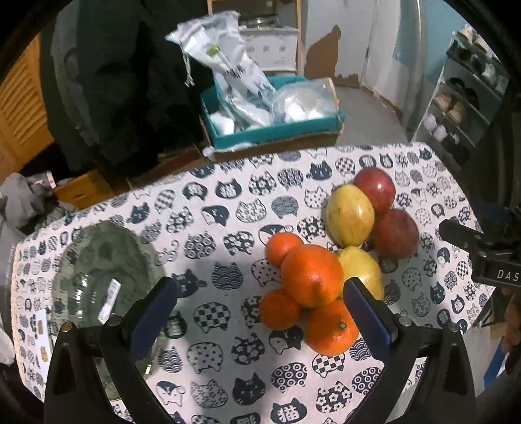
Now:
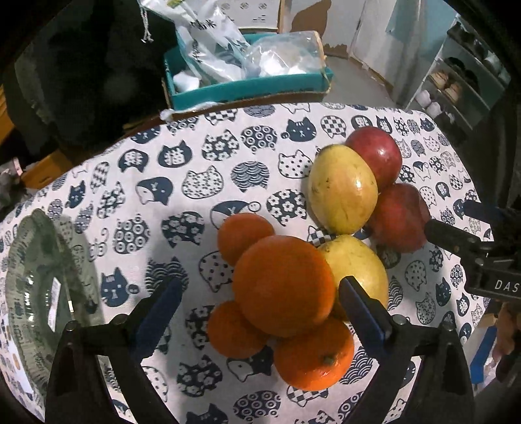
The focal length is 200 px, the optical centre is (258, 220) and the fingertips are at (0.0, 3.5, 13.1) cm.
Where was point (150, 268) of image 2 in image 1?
[216, 269]
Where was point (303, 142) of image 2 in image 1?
[322, 180]
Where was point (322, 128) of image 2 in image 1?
[337, 169]
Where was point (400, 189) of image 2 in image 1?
[393, 213]
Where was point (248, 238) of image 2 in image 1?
[287, 248]
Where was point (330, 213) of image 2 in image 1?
[341, 232]
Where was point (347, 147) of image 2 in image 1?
[353, 185]
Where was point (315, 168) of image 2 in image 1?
[331, 201]
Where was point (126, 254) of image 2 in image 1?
[196, 259]
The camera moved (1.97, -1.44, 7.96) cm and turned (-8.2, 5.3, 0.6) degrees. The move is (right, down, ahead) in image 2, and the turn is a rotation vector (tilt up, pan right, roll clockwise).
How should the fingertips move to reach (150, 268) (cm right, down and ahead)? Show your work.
In image 1: (216, 269)
Lens distortion: too large to triangulate
Depth by eye ≈ 14.4 cm
Right of the camera ≈ -8.9 cm
Down from the camera ≈ 4.0 cm
From the fingertips = (right, down, depth) − fingertips = (-8.9, 4.0, 14.4) − (0.0, 3.5, 13.1) = (-8.9, 0.5, 1.3) cm
Would the fingertips close on that exact spot? no
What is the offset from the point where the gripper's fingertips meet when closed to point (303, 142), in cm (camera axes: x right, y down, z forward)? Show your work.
In image 1: (322, 180)
Lens distortion: small
With the camera's turn undone = (322, 180) rotated by (8.2, -5.3, -0.6) degrees = (304, 150)
Shift in y = 150 − 142 = 8 px, too small to triangulate
Depth by eye ≈ 22.4 cm
Right of the camera ≈ 5.4 cm
Down from the camera ≈ -9.4 cm
From the fingertips = (right, down, depth) − fingertips = (5.4, -9.4, 22.4) − (0.0, 3.5, 13.1) = (5.4, -12.9, 9.3) cm
Would the fingertips close on that exact spot? no
